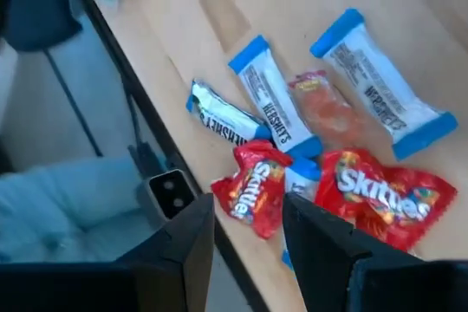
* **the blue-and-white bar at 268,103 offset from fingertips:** right: 21 millimeters / up: 19 millimeters / forward: 116 millimeters
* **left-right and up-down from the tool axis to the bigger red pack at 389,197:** right: 87 millimeters / down: 26 millimeters
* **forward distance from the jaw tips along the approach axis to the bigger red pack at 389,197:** 52 millimeters
